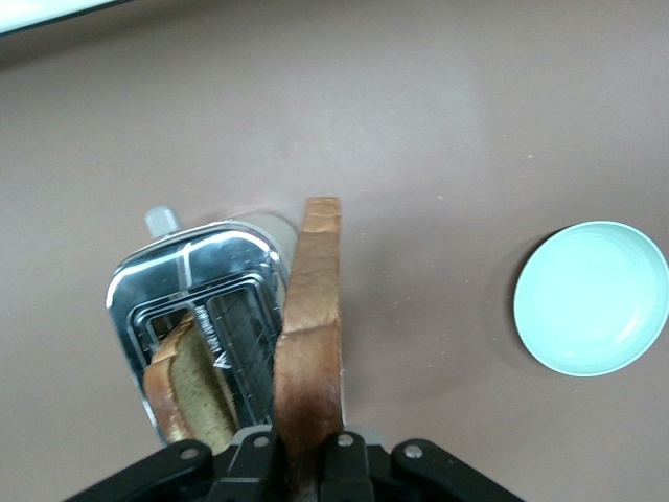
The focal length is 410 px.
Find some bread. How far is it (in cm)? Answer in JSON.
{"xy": [189, 396], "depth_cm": 30.6}
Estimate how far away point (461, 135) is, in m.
0.488
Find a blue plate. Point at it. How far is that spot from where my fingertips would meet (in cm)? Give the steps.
Where the fingertips would meet: at (312, 408), depth ≈ 16.4 cm
Blue plate: at (591, 302), depth ≈ 51.7 cm
Ahead = object depth − fingertip depth = 51.7 − 16.4 = 35.3 cm
Right of the fingertips ≈ 33.6 cm
Down from the fingertips ≈ -0.1 cm
Total distance = √(ahead² + right² + down²) = √(35.3² + 33.6² + (-0.1)²) = 48.7 cm
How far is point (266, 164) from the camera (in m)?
0.487
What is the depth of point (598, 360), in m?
0.523
